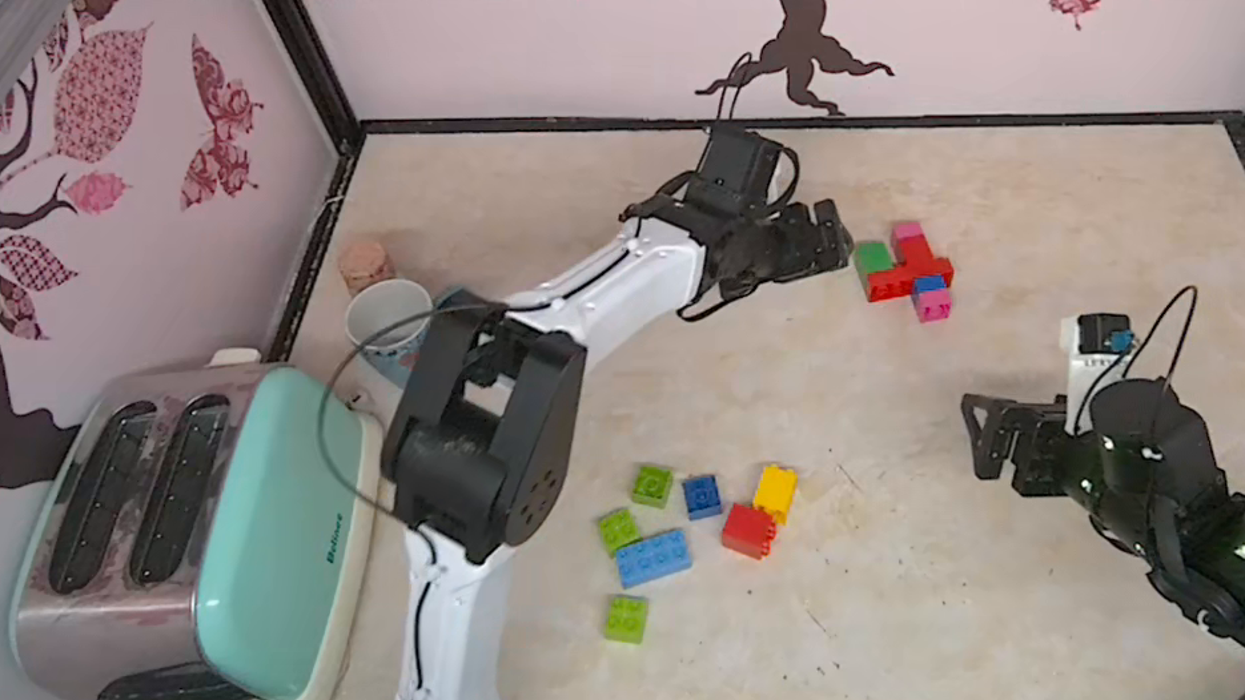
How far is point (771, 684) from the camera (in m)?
0.817
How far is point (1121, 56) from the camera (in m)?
1.220
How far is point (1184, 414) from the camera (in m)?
0.612
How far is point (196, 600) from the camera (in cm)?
68.2
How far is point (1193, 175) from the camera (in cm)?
119.2
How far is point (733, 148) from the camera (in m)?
0.793
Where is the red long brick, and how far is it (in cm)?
(883, 285), 105.6 cm
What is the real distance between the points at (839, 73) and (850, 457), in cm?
49.8
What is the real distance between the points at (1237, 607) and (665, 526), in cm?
49.9
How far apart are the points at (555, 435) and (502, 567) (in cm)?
8.7
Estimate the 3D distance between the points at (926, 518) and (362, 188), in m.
0.769
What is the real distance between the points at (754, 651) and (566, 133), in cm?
68.0
